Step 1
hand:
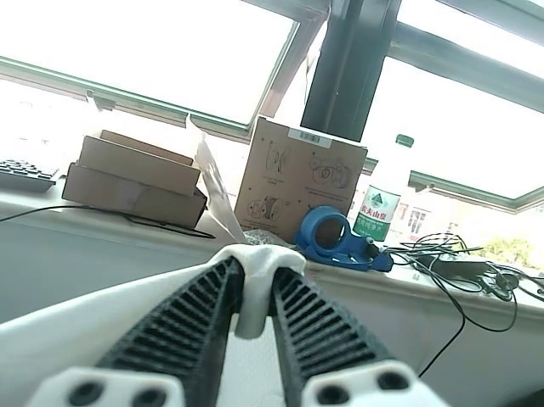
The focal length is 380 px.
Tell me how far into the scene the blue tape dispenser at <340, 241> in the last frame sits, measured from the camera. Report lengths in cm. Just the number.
61.0
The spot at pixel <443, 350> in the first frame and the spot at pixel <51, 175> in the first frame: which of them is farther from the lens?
spot at pixel <443, 350> in the first frame
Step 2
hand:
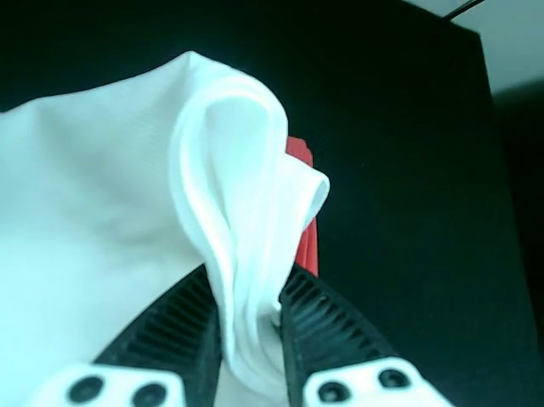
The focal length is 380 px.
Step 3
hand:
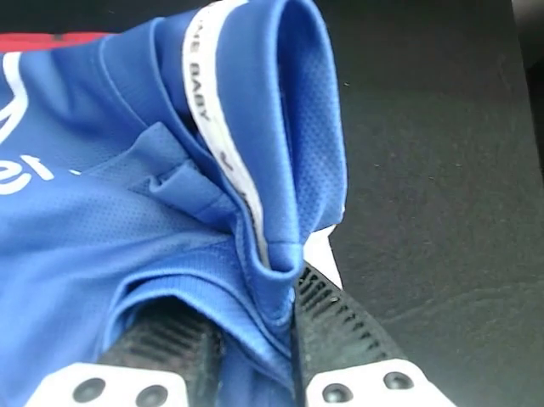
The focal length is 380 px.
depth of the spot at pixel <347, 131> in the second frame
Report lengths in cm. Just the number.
27.6
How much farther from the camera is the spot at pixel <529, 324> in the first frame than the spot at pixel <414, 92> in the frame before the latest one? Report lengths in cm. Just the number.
34.5
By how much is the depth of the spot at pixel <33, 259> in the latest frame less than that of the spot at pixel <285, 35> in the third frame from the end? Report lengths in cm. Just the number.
68.1
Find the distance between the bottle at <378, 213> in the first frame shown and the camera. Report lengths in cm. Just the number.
64.2
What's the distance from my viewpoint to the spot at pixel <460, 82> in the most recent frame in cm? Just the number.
27.9
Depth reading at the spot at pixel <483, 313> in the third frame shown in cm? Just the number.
26.2
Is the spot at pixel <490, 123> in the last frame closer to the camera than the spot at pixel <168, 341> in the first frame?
Nope.
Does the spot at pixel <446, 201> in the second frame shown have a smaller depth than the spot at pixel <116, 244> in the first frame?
Yep.
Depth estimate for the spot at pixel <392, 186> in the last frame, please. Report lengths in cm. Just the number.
24.5
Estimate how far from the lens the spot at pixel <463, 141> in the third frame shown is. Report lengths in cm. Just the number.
27.3
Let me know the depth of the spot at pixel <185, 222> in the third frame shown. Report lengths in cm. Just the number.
12.7
